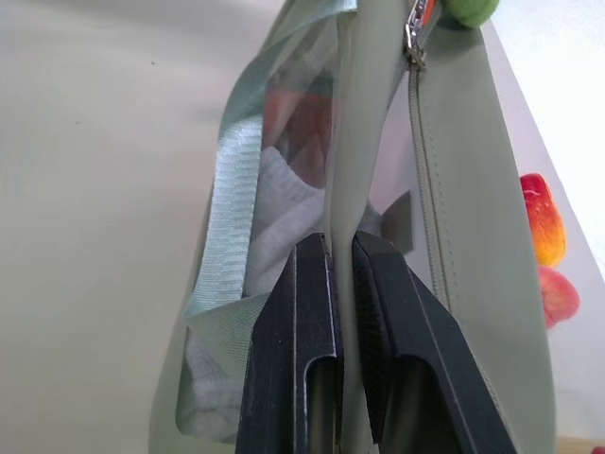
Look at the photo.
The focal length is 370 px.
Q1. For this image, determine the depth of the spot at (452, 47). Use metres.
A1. 0.124 m

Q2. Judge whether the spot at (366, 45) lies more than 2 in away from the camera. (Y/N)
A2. Y

